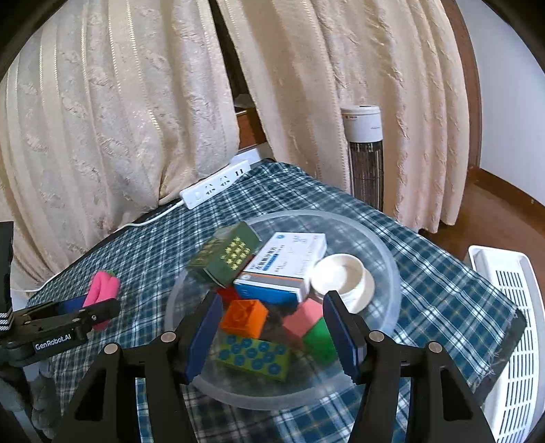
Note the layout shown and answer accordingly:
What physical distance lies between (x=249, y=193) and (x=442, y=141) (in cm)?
99.1

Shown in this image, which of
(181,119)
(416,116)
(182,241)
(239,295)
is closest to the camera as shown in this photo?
(239,295)

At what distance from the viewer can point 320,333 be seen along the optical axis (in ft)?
0.428

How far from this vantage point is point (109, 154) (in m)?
0.357

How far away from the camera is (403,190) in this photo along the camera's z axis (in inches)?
29.21

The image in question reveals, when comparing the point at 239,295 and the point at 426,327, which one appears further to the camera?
the point at 239,295

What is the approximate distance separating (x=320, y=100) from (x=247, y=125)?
8.70 inches

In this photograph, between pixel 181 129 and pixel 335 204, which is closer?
pixel 335 204

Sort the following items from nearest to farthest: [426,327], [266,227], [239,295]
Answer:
[426,327] → [239,295] → [266,227]

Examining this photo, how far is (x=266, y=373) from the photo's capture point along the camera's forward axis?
12.8cm

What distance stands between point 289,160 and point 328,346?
0.546 meters

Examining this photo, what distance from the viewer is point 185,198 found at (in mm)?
448

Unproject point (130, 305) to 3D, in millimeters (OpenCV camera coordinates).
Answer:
(-213, 120, 244)

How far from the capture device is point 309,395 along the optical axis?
9.2cm

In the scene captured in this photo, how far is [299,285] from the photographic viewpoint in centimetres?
16.5

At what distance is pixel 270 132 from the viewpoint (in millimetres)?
544

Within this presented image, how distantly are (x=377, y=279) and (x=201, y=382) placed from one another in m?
0.180

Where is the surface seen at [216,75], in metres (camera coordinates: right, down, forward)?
(-0.121, -0.323, 0.372)

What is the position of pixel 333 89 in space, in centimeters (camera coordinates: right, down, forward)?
(14.0, -31.2, 41.2)

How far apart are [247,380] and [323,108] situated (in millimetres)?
530

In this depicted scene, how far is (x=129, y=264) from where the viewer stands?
346 mm

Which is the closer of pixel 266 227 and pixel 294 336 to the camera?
pixel 294 336

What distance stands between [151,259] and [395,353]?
1.256 ft
